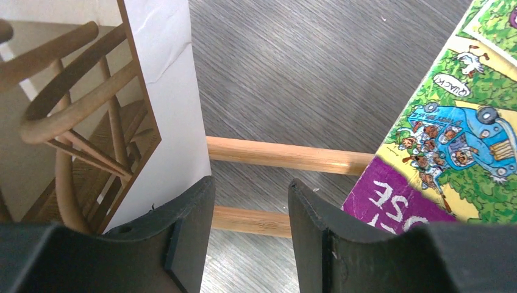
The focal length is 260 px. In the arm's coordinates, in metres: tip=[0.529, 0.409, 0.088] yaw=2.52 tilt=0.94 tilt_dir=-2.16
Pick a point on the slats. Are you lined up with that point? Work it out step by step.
Slats: at (286, 156)
Going straight down, the gripper lands at: (254, 177)
Gap right in the image ≈ 0.023 m
Gap up in the image ≈ 0.015 m
Image right, in the arm's axes = (cos(yaw), sin(yaw)) = (cos(2.52), sin(2.52)) = (-0.813, 0.582)
Image up, in the arm's axes = (-sin(yaw), cos(yaw)) = (-0.582, -0.813)
Move = gap right · image right + gap up · image up = 0.023 · (-0.813, 0.582) + 0.015 · (-0.582, -0.813) = (-0.027, 0.001) m
New position = tip + move = (0.529, 0.409) + (-0.027, 0.001) = (0.502, 0.410) m
Length of the move = √((-0.027)² + 0.001²) = 0.027 m
Lined up (within 0.02 m)? 0.027 ≥ 0.02, so no
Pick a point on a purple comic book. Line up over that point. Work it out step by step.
Purple comic book: at (439, 140)
Going straight down, the gripper lands at: (254, 177)
Gap right in the image ≈ 0.083 m
Gap up in the image ≈ 0.019 m
Image right, in the arm's axes = (cos(yaw), sin(yaw)) = (cos(2.52), sin(2.52)) = (-0.813, 0.582)
Image up, in the arm's axes = (-sin(yaw), cos(yaw)) = (-0.582, -0.813)
Move = gap right · image right + gap up · image up = 0.083 · (-0.813, 0.582) + 0.019 · (-0.582, -0.813) = (-0.079, 0.033) m
New position = tip + move = (0.529, 0.409) + (-0.079, 0.033) = (0.450, 0.442) m
Length of the move = √((-0.079)² + 0.033²) = 0.086 m
Lined up before moving (within 0.02 m)? 0.086 ≥ 0.02, so no
